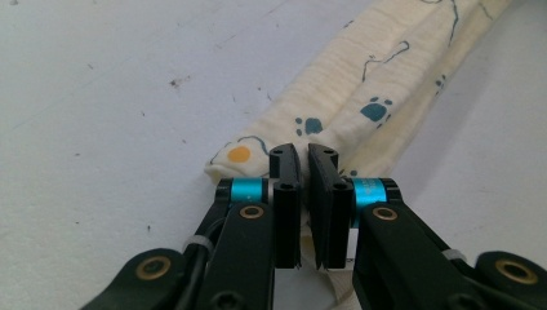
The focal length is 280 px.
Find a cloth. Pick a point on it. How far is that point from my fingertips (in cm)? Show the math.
Where the fingertips would meet: at (297, 173), depth ~ 11.4 cm
Cloth: at (352, 106), depth ~ 14.5 cm
Ahead = object depth - fingertip depth = 14.5 - 11.4 = 3.1 cm
Right of the fingertips ~ 3.1 cm
Down from the fingertips ~ -3.3 cm
Distance = sqrt(ahead**2 + right**2 + down**2) = sqrt(3.1**2 + 3.1**2 + (-3.3)**2) = 5.5 cm
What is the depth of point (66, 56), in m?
0.182
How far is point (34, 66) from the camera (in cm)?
17.6
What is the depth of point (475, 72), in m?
0.184
